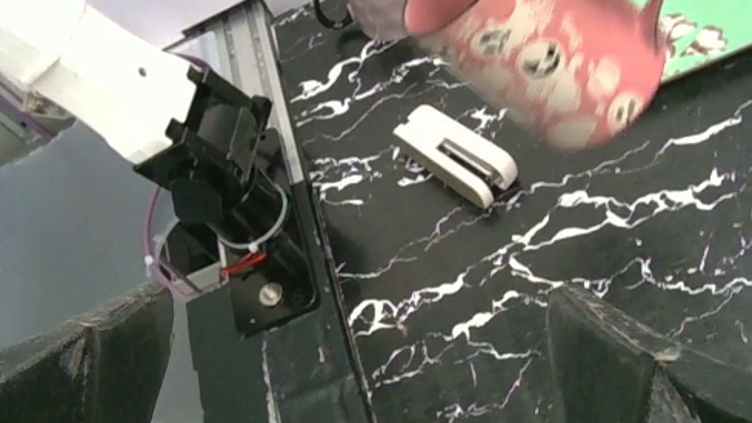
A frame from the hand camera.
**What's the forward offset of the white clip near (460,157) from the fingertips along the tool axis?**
approx. 27.8 centimeters

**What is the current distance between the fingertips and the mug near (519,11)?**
approx. 19.2 centimeters

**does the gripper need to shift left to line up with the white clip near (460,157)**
no

